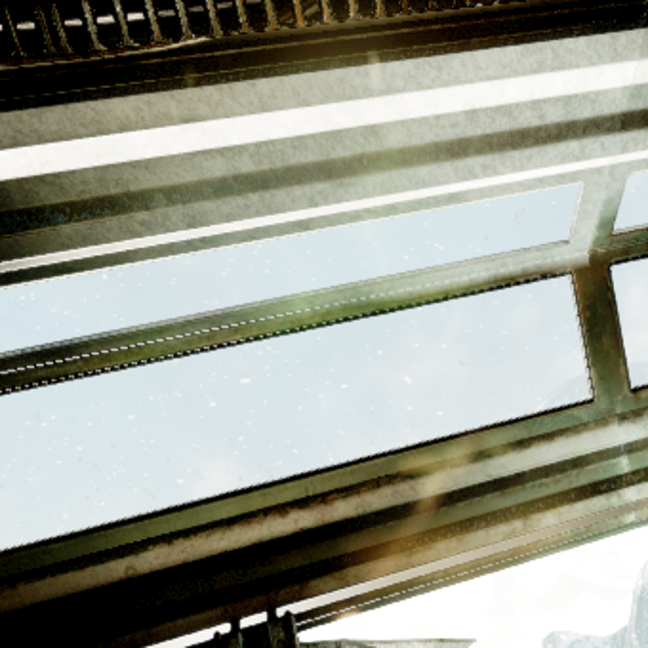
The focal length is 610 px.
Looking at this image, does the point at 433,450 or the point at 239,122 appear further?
the point at 433,450

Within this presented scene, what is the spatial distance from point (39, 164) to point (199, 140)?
46 centimetres

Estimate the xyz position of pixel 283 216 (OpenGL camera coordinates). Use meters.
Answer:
(-0.12, 0.36, -2.29)

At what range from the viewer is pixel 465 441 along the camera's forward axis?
2.58m

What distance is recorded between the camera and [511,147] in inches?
89.6

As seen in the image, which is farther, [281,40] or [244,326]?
[244,326]

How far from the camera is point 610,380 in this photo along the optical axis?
264cm

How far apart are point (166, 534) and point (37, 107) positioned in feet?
5.03

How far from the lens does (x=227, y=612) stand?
2.47 meters

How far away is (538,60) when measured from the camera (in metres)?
2.09

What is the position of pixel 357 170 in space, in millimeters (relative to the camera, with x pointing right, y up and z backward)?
(136, 513, -2229)

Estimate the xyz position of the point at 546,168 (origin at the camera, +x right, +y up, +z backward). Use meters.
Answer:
(0.87, 0.59, -2.36)

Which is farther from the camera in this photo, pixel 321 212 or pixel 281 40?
pixel 321 212

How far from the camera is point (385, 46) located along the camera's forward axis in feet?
6.58

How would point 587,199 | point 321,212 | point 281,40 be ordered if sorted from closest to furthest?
1. point 281,40
2. point 321,212
3. point 587,199

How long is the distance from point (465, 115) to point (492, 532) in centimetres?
170

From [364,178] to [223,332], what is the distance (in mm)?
829

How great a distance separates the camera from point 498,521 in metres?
2.56

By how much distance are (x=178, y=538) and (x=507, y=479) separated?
4.67 ft

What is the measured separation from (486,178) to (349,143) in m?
0.55

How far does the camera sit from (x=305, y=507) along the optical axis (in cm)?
252

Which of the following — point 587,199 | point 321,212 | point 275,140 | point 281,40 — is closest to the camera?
point 281,40

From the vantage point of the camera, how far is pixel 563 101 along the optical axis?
220cm
